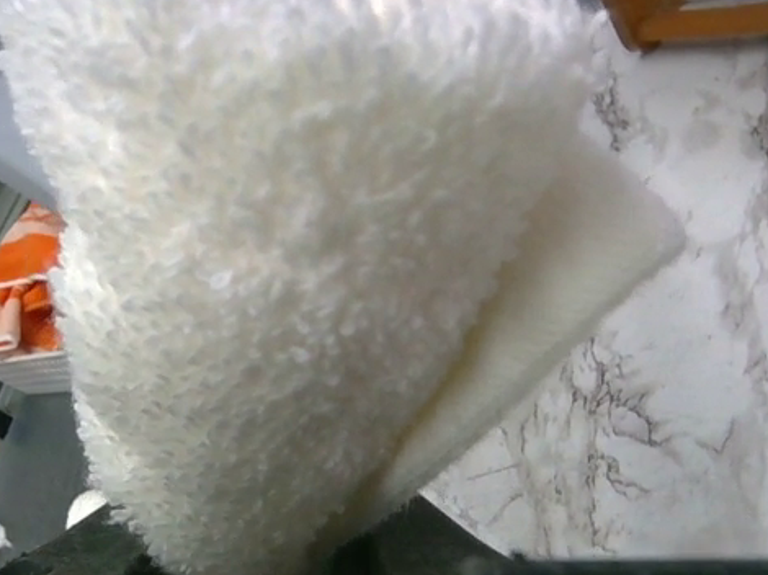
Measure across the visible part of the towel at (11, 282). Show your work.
Actual span ≈ 14.7 cm
Endpoints: (10, 357), (12, 226)
Span in the image = √((12 - 10)² + (357 - 226)²) = 131 px
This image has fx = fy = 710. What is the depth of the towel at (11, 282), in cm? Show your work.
Distance from the camera = focal length · actual span / span in the image = 710 · 14.7 / 131 = 79.7 cm
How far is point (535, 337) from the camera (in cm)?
7.1
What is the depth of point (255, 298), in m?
0.063
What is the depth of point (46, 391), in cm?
84.2
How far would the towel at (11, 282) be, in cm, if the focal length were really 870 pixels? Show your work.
Distance from the camera = focal length · actual span / span in the image = 870 · 14.7 / 131 = 97.6 cm
